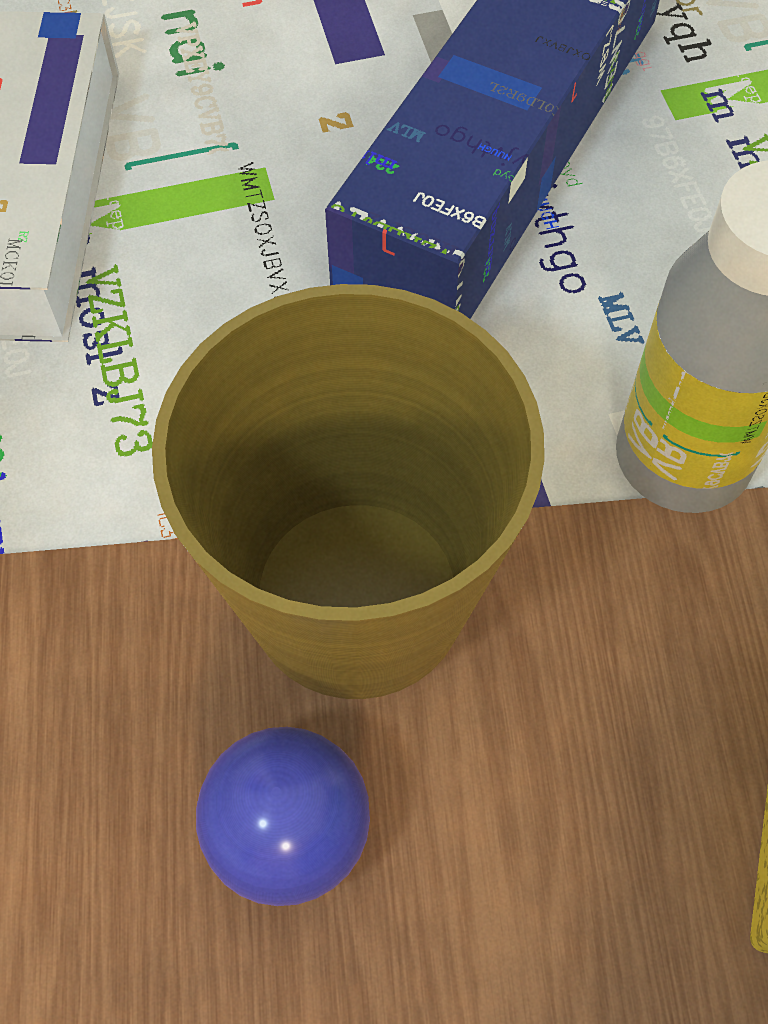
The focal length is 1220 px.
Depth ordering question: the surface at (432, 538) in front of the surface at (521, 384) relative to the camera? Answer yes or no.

no

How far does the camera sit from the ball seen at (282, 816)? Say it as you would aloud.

eleven inches

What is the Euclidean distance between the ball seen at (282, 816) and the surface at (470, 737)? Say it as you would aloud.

three inches

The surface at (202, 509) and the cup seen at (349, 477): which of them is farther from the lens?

the cup seen at (349, 477)

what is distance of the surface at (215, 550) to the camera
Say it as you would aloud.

twelve inches

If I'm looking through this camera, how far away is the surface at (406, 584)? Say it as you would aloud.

fourteen inches

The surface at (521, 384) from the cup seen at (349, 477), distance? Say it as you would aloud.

three inches

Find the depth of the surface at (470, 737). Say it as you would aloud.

thirteen inches

